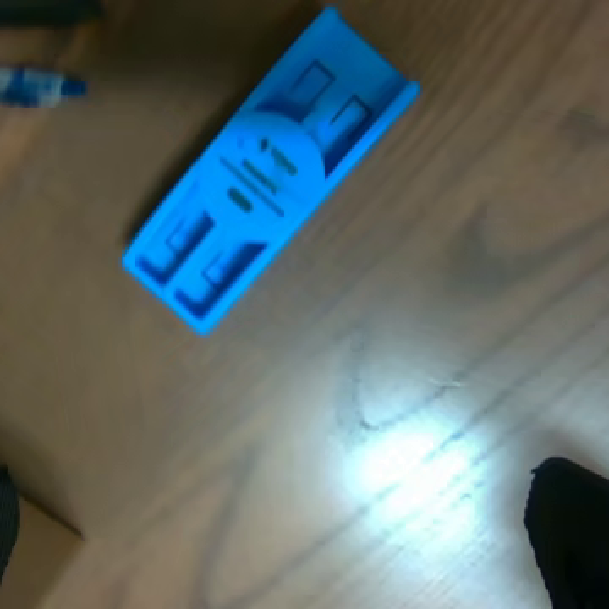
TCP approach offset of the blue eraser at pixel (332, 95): 18.2cm.
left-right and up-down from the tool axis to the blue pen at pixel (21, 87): 11.5cm left; 5.7cm up.
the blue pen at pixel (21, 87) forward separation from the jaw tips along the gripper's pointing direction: 19.9cm.
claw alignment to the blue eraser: 2.8cm right; 5.4cm up.
